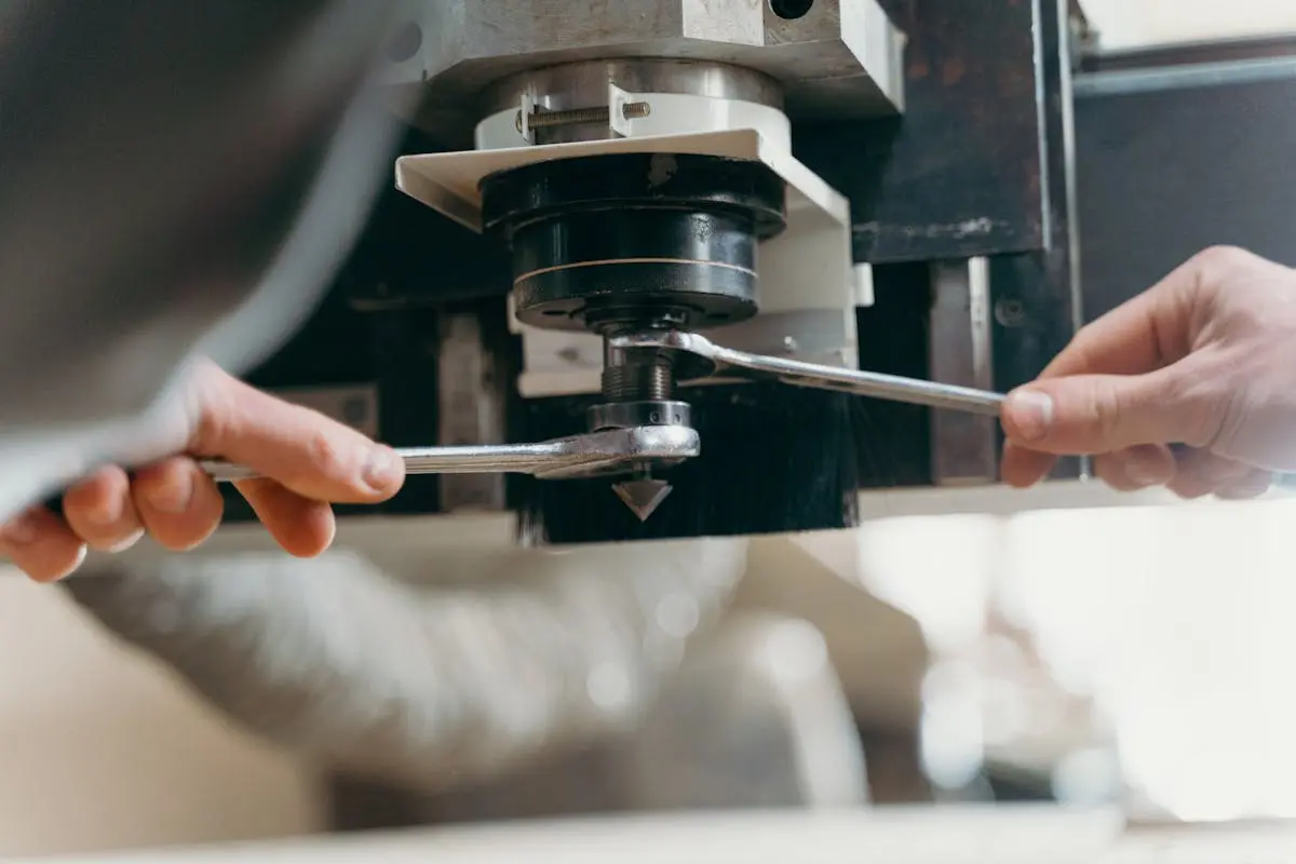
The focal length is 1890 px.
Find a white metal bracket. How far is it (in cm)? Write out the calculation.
Pixel: (784, 260)
Edges: (400, 187), (854, 284)
Apparent size = √((854 − 400)² + (284 − 187)²) = 464 px
True size ≈ 15.1 cm
Depth = focal length × true size / apparent size = 1890 × 15.1 / 464 = 61.5 cm
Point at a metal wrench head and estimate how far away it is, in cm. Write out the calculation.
Pixel: (620, 450)
Edges: (531, 472), (700, 437)
Apparent size = √((700 − 531)² + (472 − 437)²) = 173 px
True size ≈ 5.0 cm
Depth = focal length × true size / apparent size = 1890 × 5.0 / 173 = 54.6 cm
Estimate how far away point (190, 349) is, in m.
0.576
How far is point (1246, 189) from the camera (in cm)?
63.3
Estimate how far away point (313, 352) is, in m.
0.719
